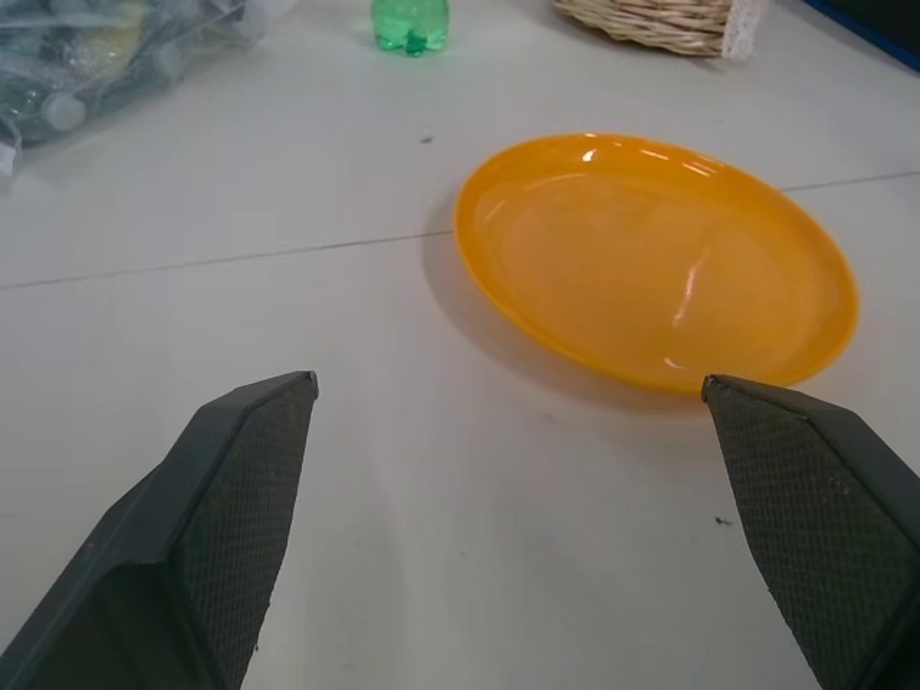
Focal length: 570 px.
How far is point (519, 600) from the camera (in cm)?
17.8
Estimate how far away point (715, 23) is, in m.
0.48
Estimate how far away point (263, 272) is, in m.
0.27
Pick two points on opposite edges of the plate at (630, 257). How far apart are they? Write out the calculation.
Real size ≈ 19.2 cm
Edge pixels: (457, 200), (854, 332)
Size in the image = √((854 − 457)² + (332 − 200)²) = 418 px
